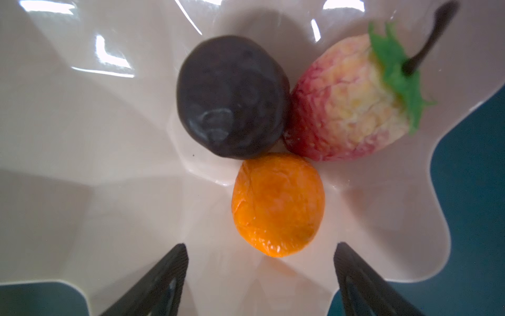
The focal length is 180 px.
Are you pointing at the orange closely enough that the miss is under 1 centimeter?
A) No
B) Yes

A)

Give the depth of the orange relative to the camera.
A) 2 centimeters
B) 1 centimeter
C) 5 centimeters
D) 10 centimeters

D)

